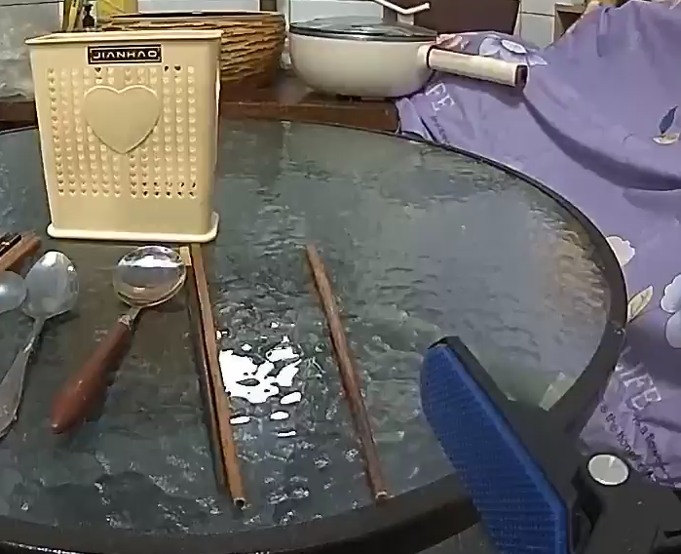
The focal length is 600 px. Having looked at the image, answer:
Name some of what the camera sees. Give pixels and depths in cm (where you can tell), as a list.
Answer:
- metal spoon [48, 290]: 33.1 cm
- round glass table [450, 241]
- cream perforated utensil holder [126, 143]: 40.8 cm
- wooden-handled spoon [148, 275]: 35.9 cm
- white pan [358, 65]: 98.7 cm

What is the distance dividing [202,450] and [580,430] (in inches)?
7.89

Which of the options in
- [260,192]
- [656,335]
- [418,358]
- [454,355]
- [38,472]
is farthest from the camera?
[656,335]

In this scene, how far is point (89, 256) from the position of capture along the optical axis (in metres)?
0.414

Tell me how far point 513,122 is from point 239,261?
67.6 centimetres

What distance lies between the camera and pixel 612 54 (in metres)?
1.047

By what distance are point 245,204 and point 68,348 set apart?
0.884ft

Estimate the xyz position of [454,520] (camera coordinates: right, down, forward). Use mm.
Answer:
(53, 102, 237)

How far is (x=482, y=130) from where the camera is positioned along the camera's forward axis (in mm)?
968

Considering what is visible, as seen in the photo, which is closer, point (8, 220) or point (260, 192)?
point (8, 220)

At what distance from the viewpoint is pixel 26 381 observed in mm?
274

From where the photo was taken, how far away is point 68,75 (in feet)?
1.235

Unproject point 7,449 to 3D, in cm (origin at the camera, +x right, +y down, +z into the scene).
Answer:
(-13.9, 8.2, 22.8)

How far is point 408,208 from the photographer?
55.8 centimetres

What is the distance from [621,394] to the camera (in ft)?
2.290

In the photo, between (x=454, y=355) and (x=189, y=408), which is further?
(x=189, y=408)

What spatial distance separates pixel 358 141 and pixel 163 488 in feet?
2.084

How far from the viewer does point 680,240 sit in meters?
0.712
